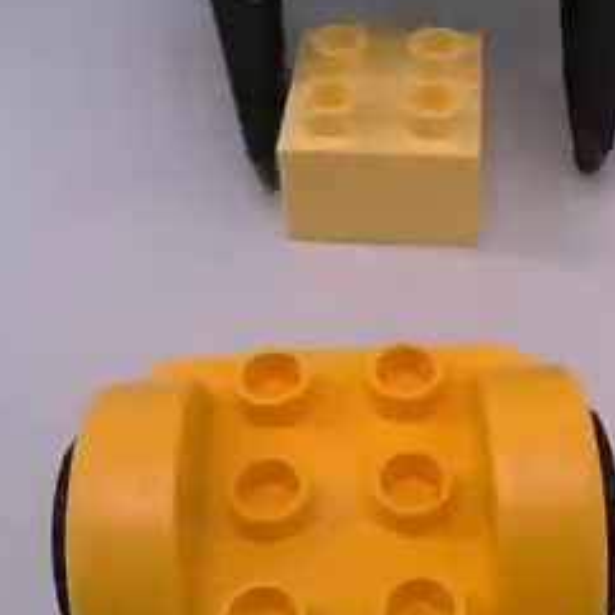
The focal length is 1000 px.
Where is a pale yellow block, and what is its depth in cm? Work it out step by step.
Pixel: (382, 189)
Edge pixels: (284, 129), (482, 138)
Size in pixels = √((482 - 284)² + (138 - 129)²) = 198 px
True size ≈ 3.2 cm
Distance = focal length × true size / size in pixels = 1000 × 3.2 / 198 = 16.2 cm
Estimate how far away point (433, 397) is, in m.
0.121
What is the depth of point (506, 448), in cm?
10.7
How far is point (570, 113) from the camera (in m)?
0.175
